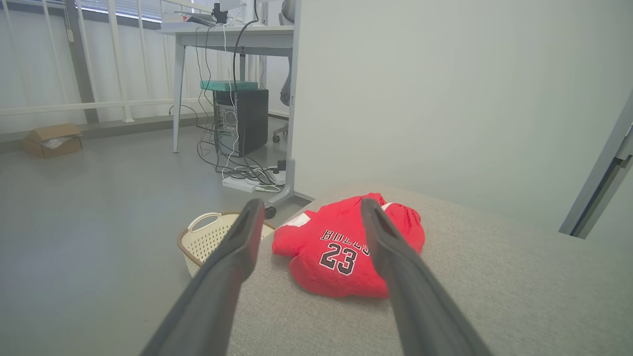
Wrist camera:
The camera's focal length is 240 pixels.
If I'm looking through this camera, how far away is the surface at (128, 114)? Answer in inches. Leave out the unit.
85.8
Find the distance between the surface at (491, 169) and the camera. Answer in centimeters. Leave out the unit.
72.1
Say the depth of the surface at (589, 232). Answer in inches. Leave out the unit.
25.3
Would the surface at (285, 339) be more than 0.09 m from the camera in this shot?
Yep
